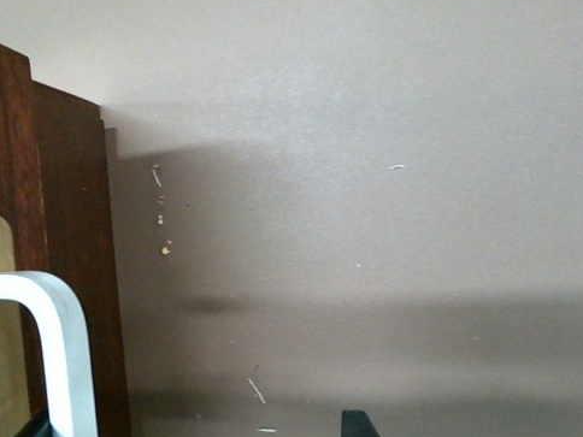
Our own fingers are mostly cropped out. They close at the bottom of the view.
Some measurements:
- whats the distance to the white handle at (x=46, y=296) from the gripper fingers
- Close to 0.070m.
